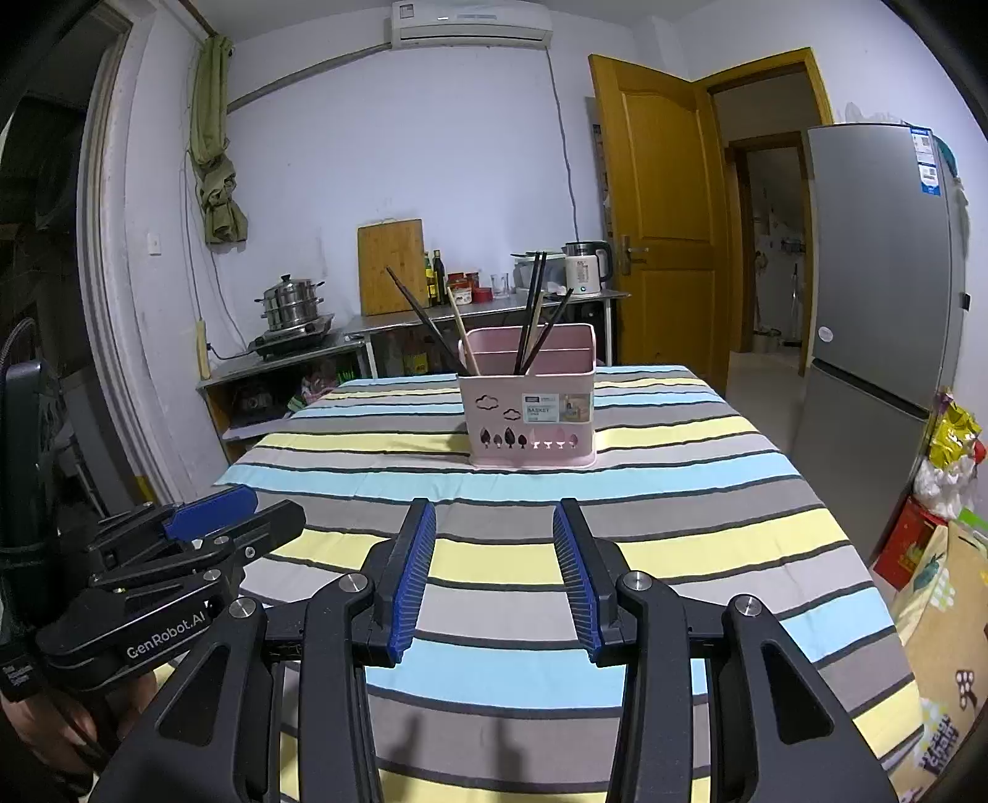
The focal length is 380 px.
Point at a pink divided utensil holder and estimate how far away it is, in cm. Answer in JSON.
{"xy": [533, 419], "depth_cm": 40.6}
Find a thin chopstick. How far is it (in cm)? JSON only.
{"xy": [454, 361], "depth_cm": 40.9}
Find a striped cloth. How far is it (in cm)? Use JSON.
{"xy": [495, 706], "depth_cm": 17.9}
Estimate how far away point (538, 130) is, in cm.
157.4
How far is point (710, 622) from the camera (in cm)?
6.5
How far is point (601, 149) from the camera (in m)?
1.675
